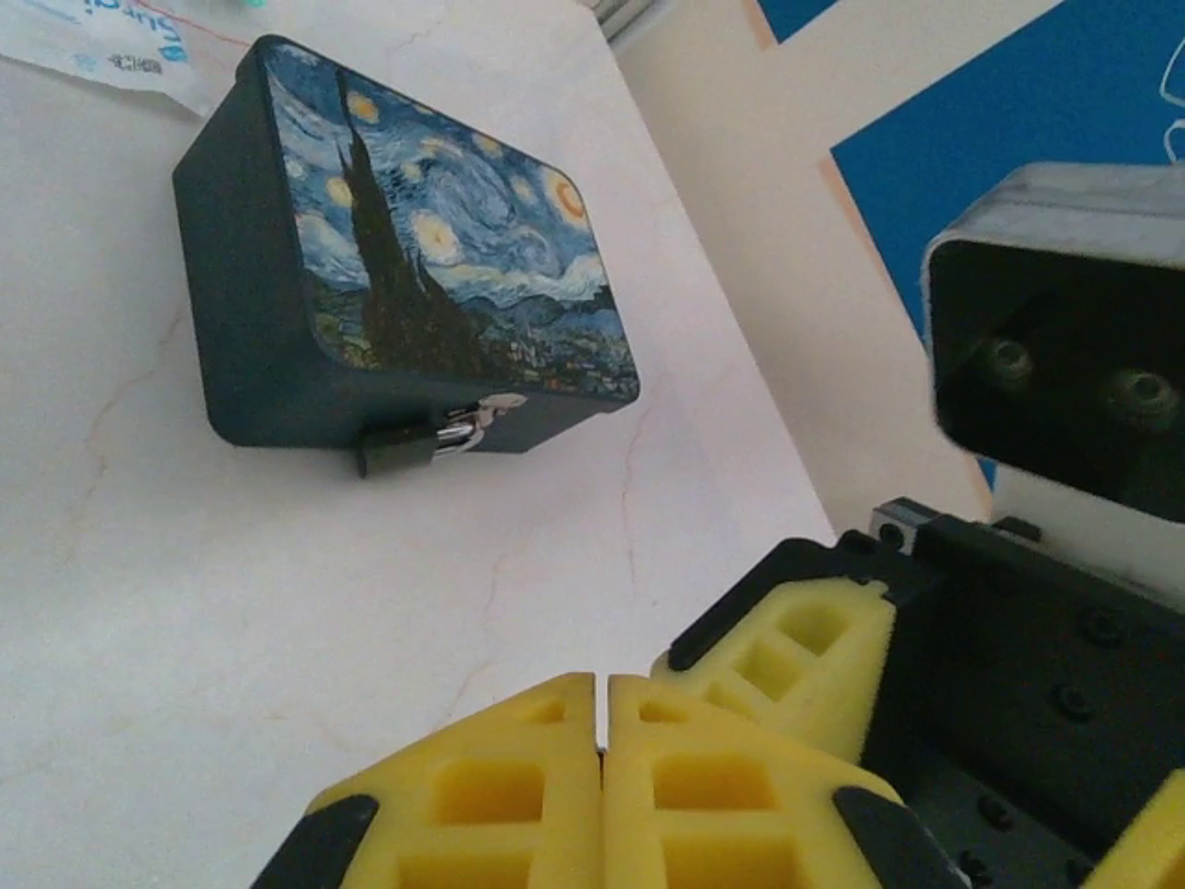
The distance from the camera to the starry-night tin is 252 mm.
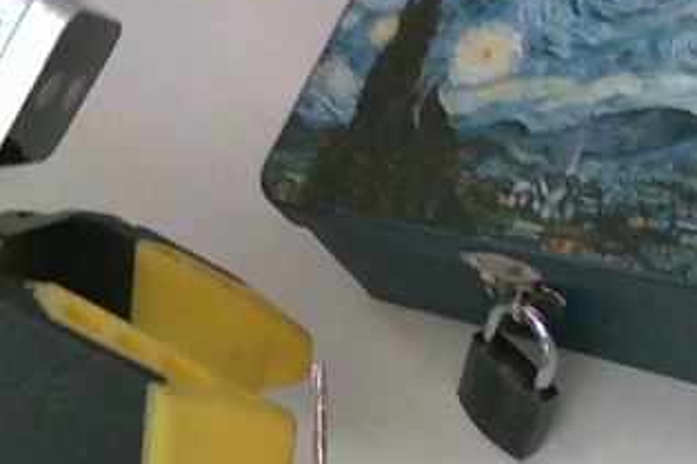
The distance from the camera to the small dark padlock is 255 mm.
